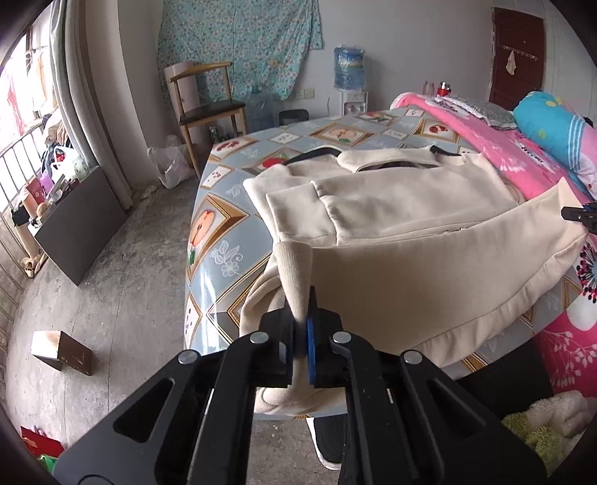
Could you estimate how far the surface at x=412, y=170 is from the camera? (in metres) A rough figure will do.
About 0.36 meters from the camera.
Could you estimate how far the surface at x=202, y=159 is from the camera? (in metres) A rough figure will do.
About 1.59 meters from the camera.
Could you estimate how far the surface at x=222, y=341 is from the camera? (in metres) A rough figure will do.
About 0.20 meters from the camera.
Could you estimate how far the surface at x=222, y=91 is from the camera? (in metres) A rough figure will do.
About 1.56 meters from the camera.
Could you estimate how far the surface at x=313, y=369 is from the camera? (in metres) A rough figure will do.
About 0.07 meters from the camera.
Could you estimate how far the surface at x=171, y=291 is from the camera? (in metres) A rough figure will do.
About 0.80 meters from the camera.
Estimate the distance that separates the surface at x=412, y=170 and the surface at x=171, y=291. (in metres) A rough figure will do.
Around 0.90 meters, point to point.
Depth reading at the surface at x=258, y=219? (in metres) A rough figure will do.
It's 0.32 meters away.
